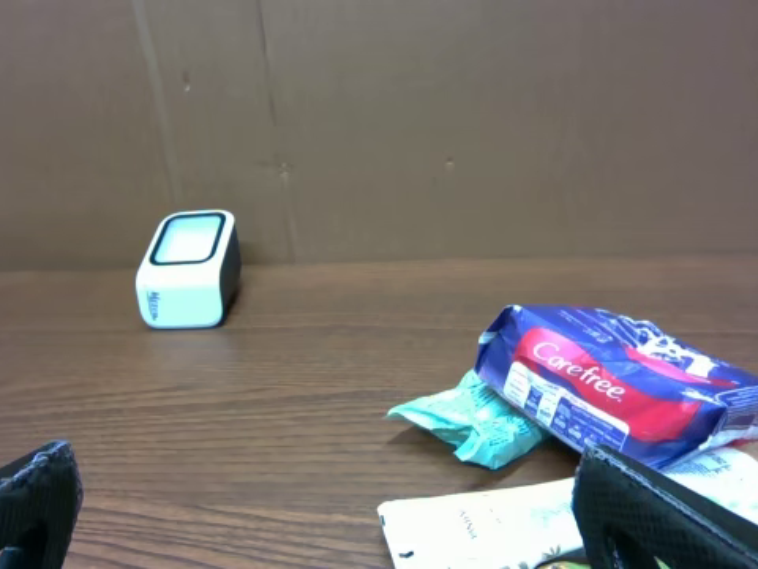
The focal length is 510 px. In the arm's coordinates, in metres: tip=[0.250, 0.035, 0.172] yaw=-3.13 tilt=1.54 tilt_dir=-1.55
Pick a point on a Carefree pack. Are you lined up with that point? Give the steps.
Carefree pack: pixel (613, 388)
Going straight down, the gripper lands: below the picture
Error right in the picture ~ 0.140 m
Error up in the picture ~ 0.146 m
Picture right, in the arm's axes = (cos(yaw), sin(yaw)) = (cos(-3.13), sin(-3.13)) = (-1.000, -0.012)
Picture up, in the arm's axes = (-sin(yaw), cos(yaw)) = (0.012, -1.000)
Move = error right * picture right + error up * picture up = 0.140 * (-1.000, -0.012) + 0.146 * (0.012, -1.000) = (-0.138, -0.148) m
New position = tip + move = (0.250, 0.035) + (-0.138, -0.148) = (0.112, -0.113) m
Length of the move = sqrt((-0.138)**2 + (-0.148)**2) = 0.202 m
Lined up (within 0.02 m)? 0.202 >= 0.02, so no
